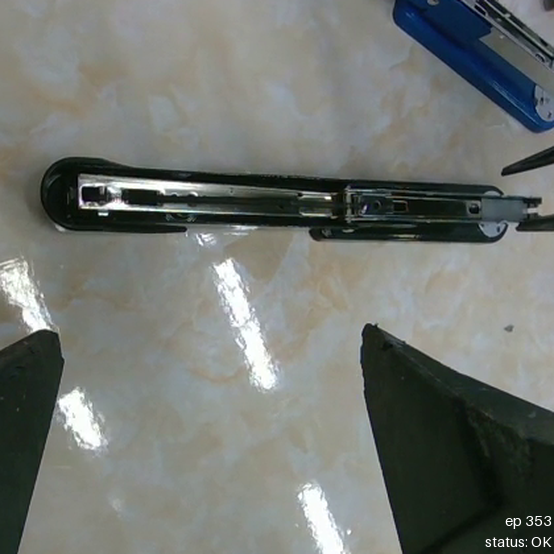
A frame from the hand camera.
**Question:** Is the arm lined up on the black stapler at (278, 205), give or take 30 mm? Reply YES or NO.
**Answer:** NO.

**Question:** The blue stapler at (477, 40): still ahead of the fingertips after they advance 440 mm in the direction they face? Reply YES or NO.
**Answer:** NO.

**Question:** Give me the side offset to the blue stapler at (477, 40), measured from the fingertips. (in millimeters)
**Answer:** 156 mm right.

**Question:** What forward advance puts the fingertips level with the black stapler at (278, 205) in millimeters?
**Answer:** Roughly 93 mm.

